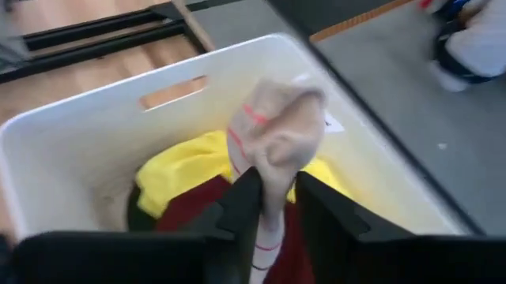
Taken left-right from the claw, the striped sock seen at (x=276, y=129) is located 1 mm left.
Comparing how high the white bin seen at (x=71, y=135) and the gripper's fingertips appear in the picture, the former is higher.
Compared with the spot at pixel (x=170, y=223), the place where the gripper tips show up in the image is higher.
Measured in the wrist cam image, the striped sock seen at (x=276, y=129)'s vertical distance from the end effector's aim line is 23 mm up.
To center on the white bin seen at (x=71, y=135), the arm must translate left.
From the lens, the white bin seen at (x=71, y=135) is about 240 mm away.
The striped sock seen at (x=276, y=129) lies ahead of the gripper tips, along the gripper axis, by 5 mm.
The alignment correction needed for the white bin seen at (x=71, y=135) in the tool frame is 182 mm left and 22 mm down.
